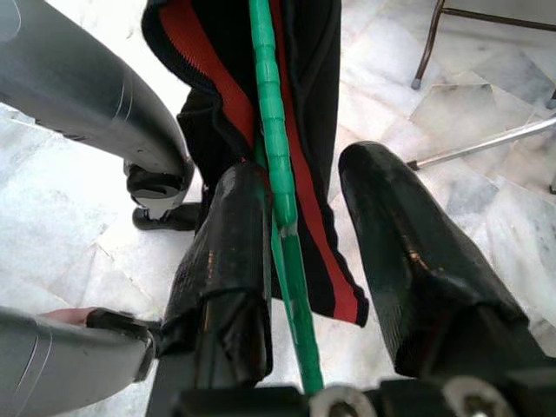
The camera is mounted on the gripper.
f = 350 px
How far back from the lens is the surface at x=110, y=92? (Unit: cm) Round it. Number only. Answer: 32
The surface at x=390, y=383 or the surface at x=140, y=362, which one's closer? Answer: surface at x=390, y=383
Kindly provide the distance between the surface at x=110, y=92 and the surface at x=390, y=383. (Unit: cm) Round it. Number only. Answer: 34
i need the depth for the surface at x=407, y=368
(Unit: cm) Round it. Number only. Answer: 7
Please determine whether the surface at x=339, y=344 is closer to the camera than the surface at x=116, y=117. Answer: no
